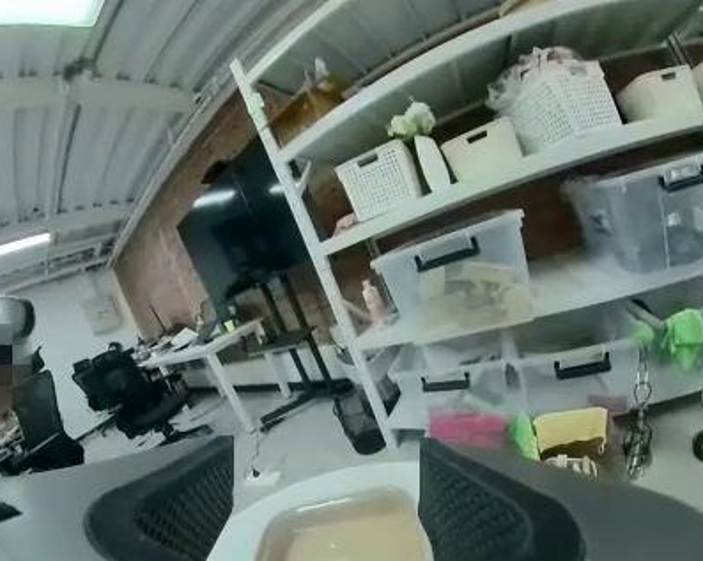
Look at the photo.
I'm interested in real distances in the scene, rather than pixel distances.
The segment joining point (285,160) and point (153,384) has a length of 2.25 meters.
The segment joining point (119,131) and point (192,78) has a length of 0.84 meters.
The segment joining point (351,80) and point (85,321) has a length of 5.02 meters.
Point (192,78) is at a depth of 1.77 meters.
